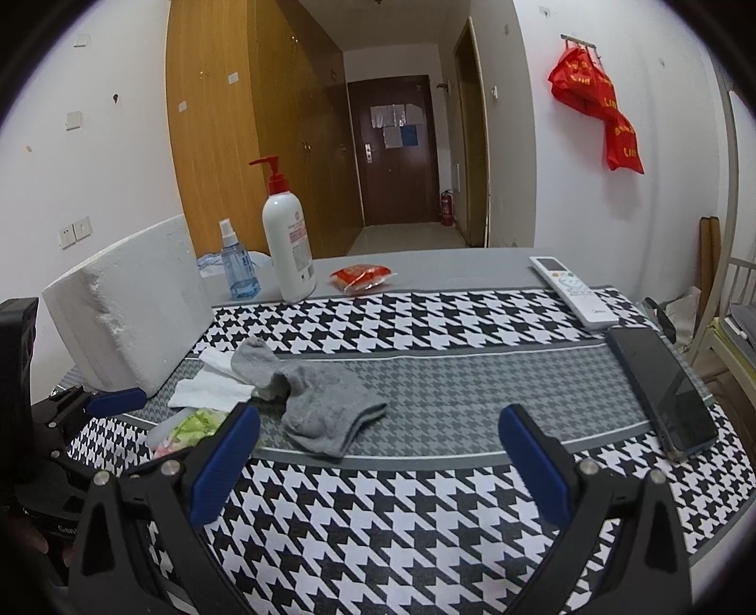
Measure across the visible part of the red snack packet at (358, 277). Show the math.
True span ≈ 7.6 cm
Opposite edges: (335, 284), (390, 269)
Span in pixels = √((390 − 335)² + (284 − 269)²) = 57 px
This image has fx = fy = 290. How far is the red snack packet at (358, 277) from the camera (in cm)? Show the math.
Depth = focal length × true span / span in pixels = 290 × 7.6 / 57 = 38.7 cm
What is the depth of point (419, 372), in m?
0.233
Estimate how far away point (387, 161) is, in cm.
316.6
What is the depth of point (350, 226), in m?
2.918
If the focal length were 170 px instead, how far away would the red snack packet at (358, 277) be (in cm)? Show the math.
Depth = focal length × true span / span in pixels = 170 × 7.6 / 57 = 22.7 cm
